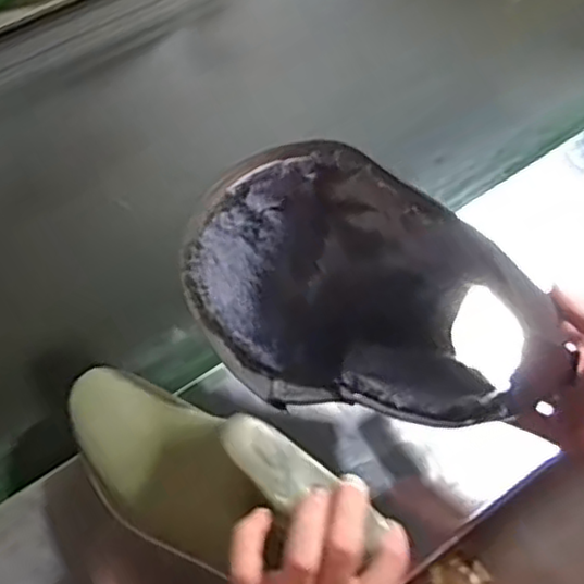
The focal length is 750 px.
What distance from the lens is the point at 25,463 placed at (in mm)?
674

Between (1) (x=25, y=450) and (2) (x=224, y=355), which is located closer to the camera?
(2) (x=224, y=355)

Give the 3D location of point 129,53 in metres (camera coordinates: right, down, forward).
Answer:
(-0.220, -0.323, 0.971)

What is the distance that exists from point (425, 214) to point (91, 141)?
1.871 ft

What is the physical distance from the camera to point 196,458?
541 mm

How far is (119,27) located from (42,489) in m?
0.61

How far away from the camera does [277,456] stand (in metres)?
0.49

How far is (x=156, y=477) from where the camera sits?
55.1 cm

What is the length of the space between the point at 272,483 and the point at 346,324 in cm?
14.5

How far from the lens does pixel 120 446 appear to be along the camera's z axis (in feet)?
1.84

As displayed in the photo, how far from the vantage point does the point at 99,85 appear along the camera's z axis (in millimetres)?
947

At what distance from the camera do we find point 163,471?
1.803 feet

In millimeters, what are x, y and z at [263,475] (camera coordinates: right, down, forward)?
(-19, 112, 479)

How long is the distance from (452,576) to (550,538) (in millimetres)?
179

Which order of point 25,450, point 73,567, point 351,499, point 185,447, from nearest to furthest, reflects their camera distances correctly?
point 351,499 < point 185,447 < point 73,567 < point 25,450

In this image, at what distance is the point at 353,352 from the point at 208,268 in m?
0.13

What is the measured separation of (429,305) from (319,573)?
23.1 cm

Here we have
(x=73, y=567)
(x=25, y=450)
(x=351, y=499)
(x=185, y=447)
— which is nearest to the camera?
(x=351, y=499)

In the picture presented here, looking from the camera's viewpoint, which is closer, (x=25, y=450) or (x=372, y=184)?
(x=372, y=184)

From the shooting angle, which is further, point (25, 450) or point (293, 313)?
point (25, 450)

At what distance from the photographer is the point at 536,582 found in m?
1.41

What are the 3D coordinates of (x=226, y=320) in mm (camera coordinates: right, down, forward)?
(-51, 20, 574)

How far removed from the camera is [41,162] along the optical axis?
0.92m
